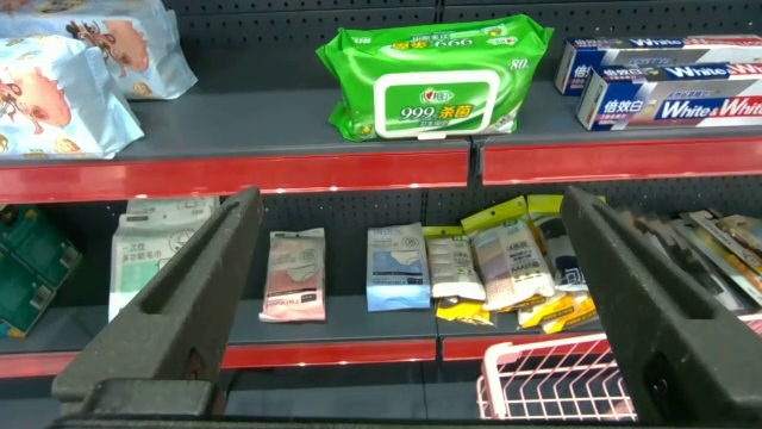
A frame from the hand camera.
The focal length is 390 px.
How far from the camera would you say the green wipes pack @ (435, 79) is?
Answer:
Its depth is about 33.6 centimetres.
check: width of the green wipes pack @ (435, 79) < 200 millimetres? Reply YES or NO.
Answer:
YES
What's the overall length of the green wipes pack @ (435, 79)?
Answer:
Roughly 16.7 centimetres.
